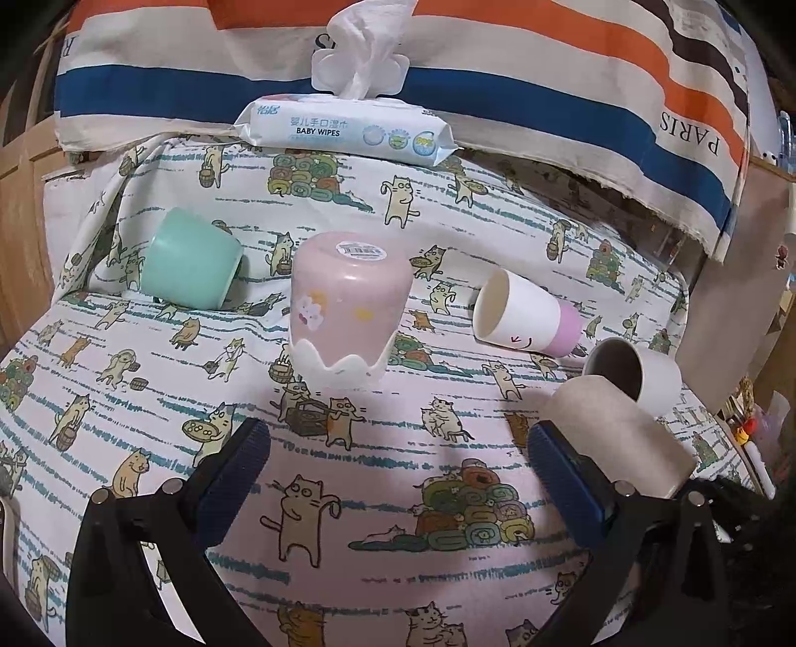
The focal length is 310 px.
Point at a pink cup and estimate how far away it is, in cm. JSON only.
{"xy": [349, 281], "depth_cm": 17.4}
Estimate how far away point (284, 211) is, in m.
0.279
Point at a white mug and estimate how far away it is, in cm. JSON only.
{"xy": [515, 315], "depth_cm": 27.4}
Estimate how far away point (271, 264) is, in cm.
30.5
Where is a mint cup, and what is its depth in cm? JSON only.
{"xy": [192, 261], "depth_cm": 22.6}
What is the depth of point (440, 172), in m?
0.284
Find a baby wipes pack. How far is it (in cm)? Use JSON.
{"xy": [385, 129], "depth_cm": 23.7}
